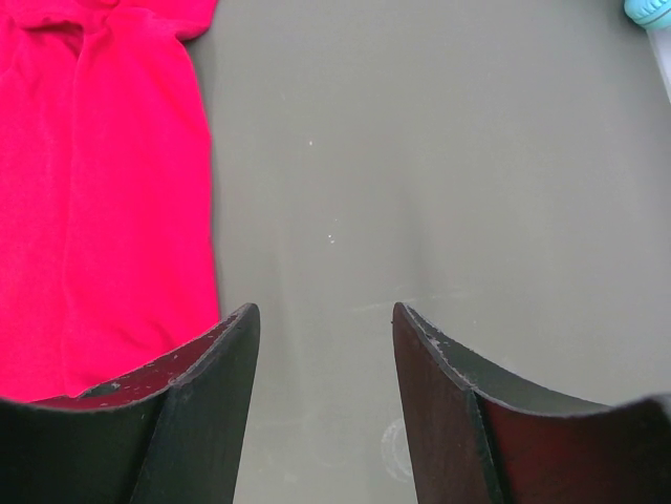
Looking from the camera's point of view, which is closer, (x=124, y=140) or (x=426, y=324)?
(x=426, y=324)

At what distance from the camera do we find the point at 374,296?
1.088ft

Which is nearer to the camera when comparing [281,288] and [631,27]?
[281,288]

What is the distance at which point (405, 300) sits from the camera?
13.11 inches

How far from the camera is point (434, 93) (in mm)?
373

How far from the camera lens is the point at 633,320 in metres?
0.35

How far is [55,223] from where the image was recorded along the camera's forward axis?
315 mm

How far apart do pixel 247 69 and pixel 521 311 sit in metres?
0.32

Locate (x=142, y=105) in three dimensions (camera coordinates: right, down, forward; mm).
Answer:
(-160, -124, 338)

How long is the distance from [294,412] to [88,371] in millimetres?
152

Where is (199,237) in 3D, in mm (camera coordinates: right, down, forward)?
(-107, -14, 323)

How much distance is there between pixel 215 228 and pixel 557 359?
298 millimetres

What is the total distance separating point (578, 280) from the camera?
1.144 ft

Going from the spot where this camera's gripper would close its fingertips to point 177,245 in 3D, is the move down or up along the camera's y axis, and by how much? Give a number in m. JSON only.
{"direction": "up", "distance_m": 0.028}

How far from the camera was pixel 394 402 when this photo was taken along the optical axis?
12.43 inches

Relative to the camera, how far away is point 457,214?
1.153 ft

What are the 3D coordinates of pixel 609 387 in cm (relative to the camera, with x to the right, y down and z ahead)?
(22.5, 10.8, 33.2)

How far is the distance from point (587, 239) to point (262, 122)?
0.30 m

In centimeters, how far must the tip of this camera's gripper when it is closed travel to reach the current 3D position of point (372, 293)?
18.6

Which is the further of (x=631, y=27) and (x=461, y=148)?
(x=631, y=27)

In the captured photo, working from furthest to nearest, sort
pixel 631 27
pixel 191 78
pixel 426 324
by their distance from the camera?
1. pixel 631 27
2. pixel 191 78
3. pixel 426 324

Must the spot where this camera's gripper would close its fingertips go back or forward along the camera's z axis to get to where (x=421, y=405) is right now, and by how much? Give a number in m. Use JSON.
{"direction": "back", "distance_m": 0.045}

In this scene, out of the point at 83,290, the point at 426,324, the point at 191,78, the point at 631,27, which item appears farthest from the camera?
the point at 631,27

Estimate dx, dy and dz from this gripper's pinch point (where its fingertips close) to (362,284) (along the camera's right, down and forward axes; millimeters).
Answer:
(25, 3, 184)

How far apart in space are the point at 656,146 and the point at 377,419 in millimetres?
360

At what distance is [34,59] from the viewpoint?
0.34 metres

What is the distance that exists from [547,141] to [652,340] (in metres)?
0.19
